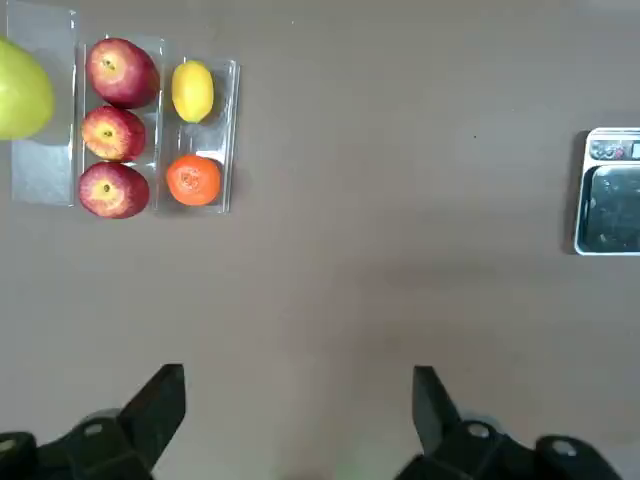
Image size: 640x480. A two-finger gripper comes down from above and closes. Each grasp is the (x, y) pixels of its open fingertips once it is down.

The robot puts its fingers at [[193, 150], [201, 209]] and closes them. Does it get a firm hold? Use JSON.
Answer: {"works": true}

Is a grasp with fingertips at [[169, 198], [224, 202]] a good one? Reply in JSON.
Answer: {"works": false, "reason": "blocked"}

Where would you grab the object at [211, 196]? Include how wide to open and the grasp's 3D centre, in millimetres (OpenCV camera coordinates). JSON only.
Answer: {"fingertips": [[194, 150], [197, 210]], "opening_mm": 90, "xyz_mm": [-188, -97, 581]}

